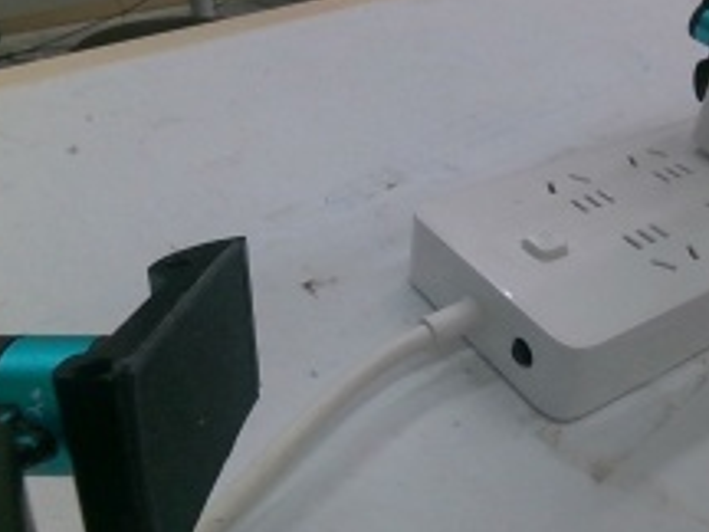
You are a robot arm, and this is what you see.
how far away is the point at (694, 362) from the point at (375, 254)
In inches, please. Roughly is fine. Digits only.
5

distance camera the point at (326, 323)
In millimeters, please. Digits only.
242

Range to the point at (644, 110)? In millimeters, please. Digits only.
372

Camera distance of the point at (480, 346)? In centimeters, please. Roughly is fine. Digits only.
22

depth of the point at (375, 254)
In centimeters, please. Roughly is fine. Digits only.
27

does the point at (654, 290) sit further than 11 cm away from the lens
yep

